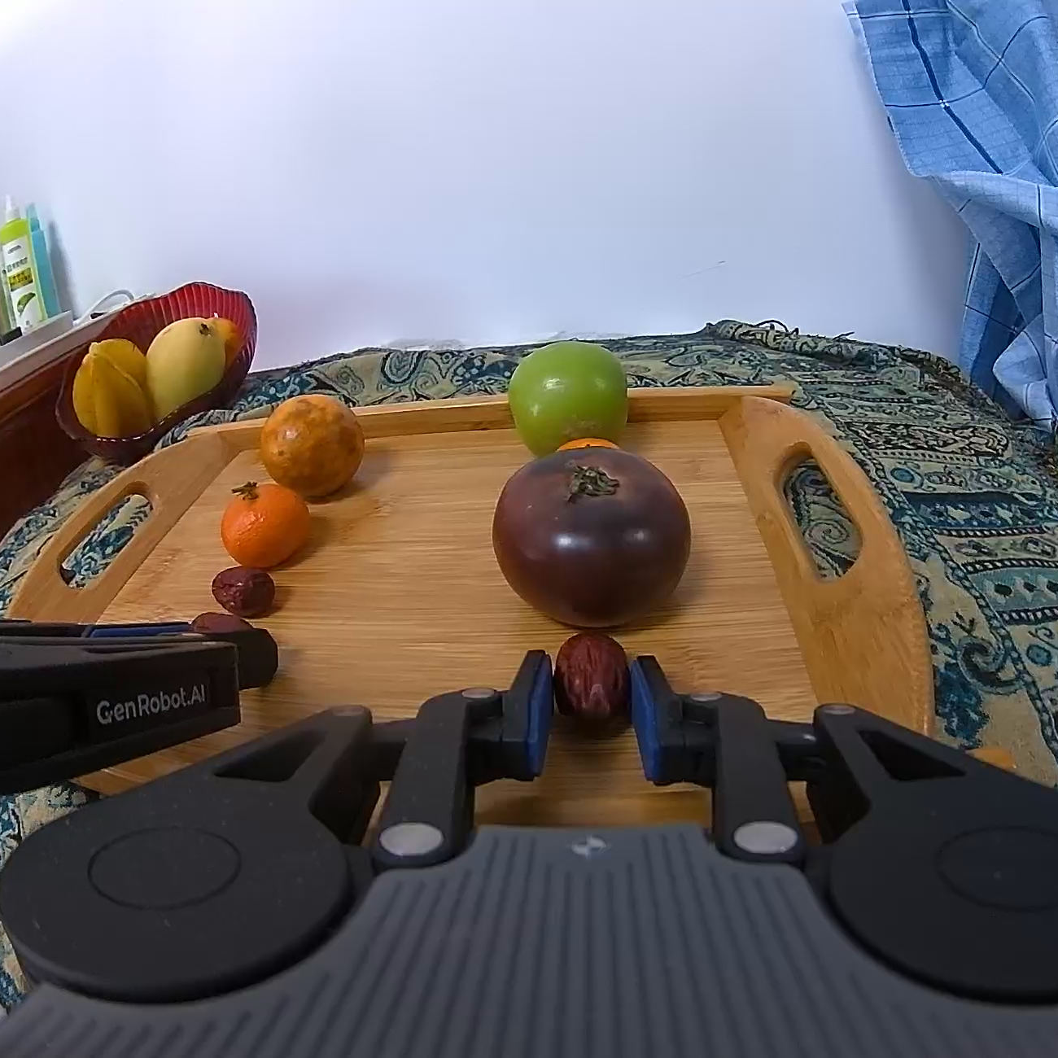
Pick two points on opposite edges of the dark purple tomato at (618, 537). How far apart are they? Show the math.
True size ≈ 6.4 cm
Edge pixels: (492, 537), (690, 537)
Apparent size = 690 − 492 = 198 px
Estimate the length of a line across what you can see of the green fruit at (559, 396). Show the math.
True size ≈ 5.5 cm
Edge pixels: (509, 406), (626, 385)
Apparent size = √((626 − 509)² + (406 − 385)²) = 119 px
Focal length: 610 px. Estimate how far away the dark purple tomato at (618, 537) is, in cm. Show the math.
Distance from the camera = focal length × true size ÷ apparent size = 610 × 6.4 ÷ 198 = 19.7 cm
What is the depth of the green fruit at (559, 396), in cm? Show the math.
Distance from the camera = focal length × true size ÷ apparent size = 610 × 5.5 ÷ 119 = 28.2 cm
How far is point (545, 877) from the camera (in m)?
0.051
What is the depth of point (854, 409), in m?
0.375
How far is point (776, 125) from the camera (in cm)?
51.6
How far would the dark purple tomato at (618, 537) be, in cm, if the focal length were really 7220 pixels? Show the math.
Distance from the camera = focal length × true size ÷ apparent size = 7220 × 6.4 ÷ 198 = 233.4 cm
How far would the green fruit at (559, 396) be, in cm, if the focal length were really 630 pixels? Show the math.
Distance from the camera = focal length × true size ÷ apparent size = 630 × 5.5 ÷ 119 = 29.1 cm
